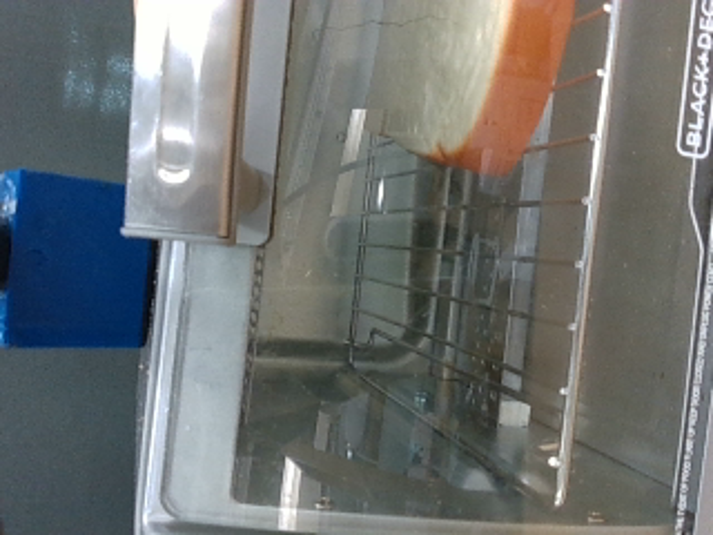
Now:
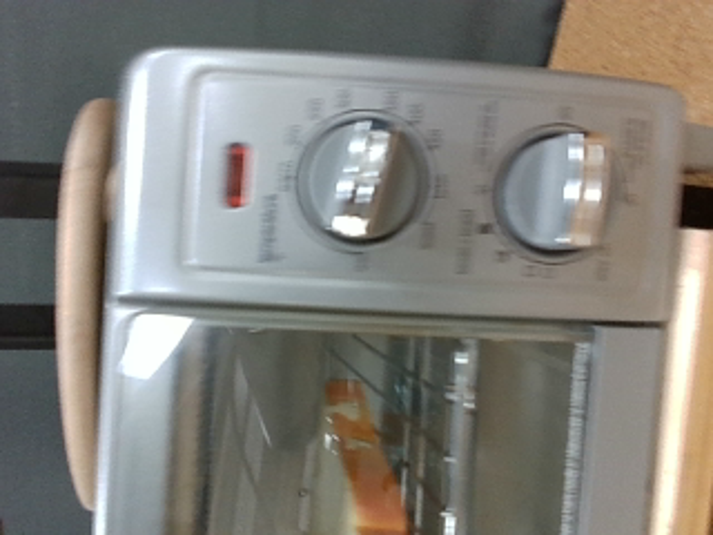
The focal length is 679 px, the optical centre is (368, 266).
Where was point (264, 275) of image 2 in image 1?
out of view
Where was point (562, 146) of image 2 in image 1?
out of view
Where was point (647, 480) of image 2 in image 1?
out of view
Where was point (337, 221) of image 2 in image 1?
out of view
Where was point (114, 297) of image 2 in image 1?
out of view
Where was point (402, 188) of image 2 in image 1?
out of view
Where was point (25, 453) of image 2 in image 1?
[15, 127]
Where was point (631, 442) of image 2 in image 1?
out of view
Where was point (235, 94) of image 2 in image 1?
out of view
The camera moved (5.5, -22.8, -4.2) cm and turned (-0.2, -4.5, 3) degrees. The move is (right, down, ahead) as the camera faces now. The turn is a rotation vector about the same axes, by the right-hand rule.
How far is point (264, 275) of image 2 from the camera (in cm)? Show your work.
Match in image 1: out of view, so can't triangulate
Depth ≈ 20.8 cm
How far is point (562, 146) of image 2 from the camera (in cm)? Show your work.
Match in image 1: out of view, so can't triangulate
Depth ≈ 20.2 cm
